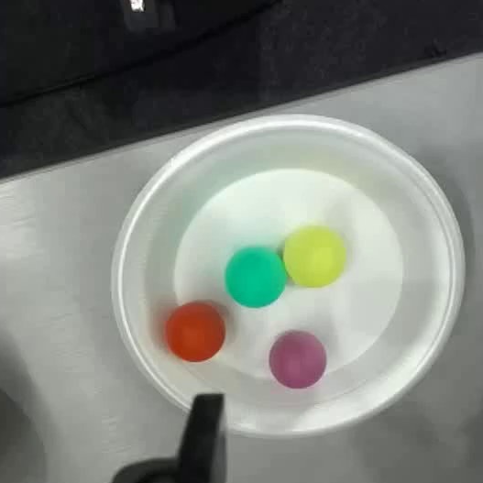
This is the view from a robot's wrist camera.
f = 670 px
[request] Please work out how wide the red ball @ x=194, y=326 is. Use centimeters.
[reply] 3.9cm
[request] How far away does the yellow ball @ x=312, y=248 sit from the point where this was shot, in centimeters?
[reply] 41.3cm
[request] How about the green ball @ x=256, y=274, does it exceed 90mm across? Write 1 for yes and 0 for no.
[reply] 0
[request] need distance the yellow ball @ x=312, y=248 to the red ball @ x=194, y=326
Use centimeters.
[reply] 9.1cm
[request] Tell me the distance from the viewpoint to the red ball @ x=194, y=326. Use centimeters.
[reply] 43.4cm
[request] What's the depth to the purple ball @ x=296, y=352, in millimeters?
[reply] 442mm
